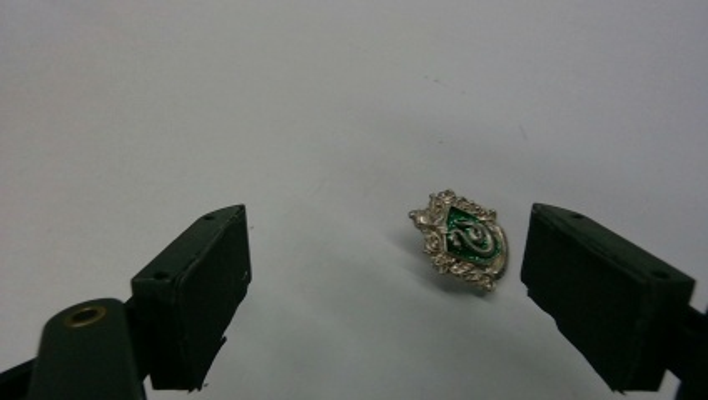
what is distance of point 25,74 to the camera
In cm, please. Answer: approximately 19.1 centimeters
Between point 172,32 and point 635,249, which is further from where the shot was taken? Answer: point 172,32
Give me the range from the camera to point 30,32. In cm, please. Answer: approximately 21.1 centimeters
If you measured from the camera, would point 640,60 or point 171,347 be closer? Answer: point 171,347
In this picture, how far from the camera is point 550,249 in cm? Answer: approximately 8.3 centimeters
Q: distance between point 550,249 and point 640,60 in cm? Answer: approximately 17.5 centimeters
